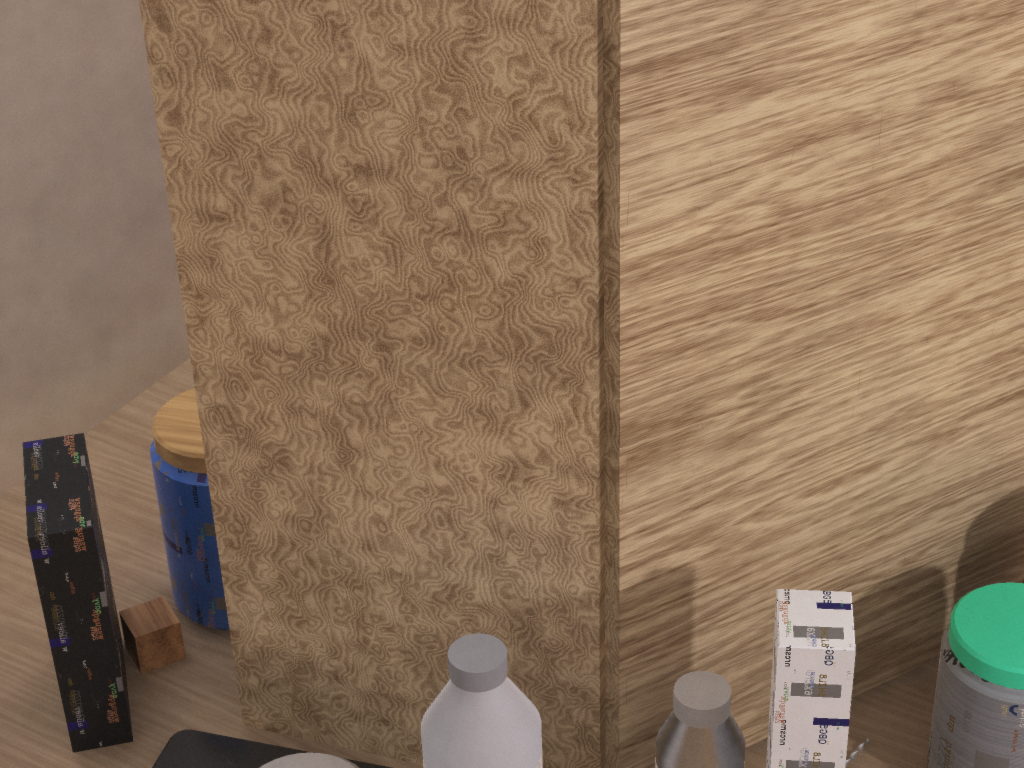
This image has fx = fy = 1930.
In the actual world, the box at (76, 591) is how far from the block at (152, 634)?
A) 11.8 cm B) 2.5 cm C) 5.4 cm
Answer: A)
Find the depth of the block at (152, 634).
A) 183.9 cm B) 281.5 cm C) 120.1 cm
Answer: C)
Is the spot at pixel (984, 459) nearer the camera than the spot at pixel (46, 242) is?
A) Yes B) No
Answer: A)
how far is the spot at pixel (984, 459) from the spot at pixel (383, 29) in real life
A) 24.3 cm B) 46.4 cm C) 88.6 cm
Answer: B)
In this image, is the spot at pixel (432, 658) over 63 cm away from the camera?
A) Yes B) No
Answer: A)
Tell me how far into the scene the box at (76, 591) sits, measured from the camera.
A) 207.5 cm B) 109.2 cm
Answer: B)
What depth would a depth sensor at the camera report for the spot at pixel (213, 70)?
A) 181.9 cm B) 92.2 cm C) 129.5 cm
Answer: B)
